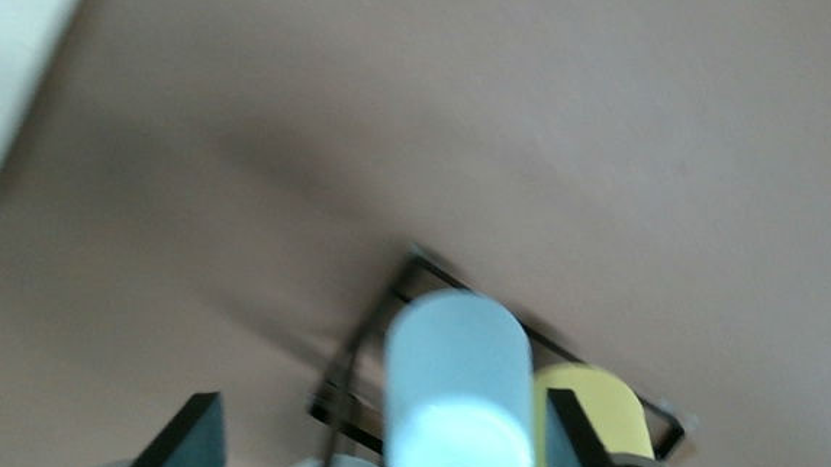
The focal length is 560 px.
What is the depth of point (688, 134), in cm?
35.6
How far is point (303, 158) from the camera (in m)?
0.356
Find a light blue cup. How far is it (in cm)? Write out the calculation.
Pixel: (457, 351)
Opposite edges: (386, 408), (531, 408)
Size in the image = 531 - 386 = 145 px
Real size ≈ 6.0 cm
Distance from the camera = focal length × real size / size in the image = 560 × 6.0 / 145 = 23.2 cm
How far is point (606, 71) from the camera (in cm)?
34.8
